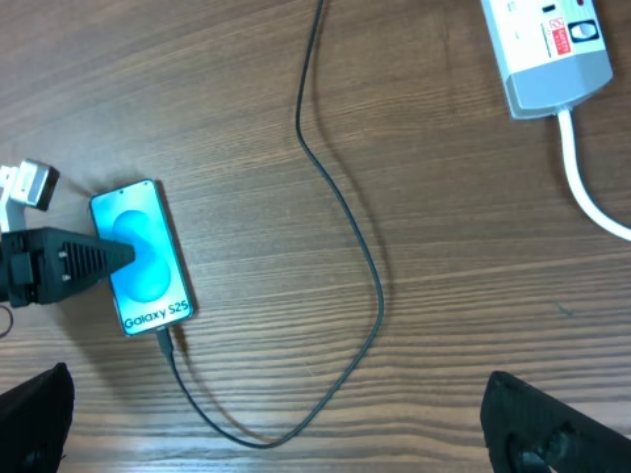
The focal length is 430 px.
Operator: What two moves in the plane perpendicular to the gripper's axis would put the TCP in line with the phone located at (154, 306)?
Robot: 12.1 cm to the left; 16.3 cm down
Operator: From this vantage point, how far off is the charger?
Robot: 30.6 cm
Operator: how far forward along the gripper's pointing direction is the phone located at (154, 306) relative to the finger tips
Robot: 27.5 cm
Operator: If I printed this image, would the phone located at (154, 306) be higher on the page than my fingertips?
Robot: yes
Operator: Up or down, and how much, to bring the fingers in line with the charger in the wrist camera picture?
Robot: 7.8 cm up
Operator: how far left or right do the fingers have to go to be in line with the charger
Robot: 19.3 cm to the right
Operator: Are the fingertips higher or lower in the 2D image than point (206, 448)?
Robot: higher
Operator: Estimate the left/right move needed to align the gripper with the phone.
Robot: 12.1 cm to the left
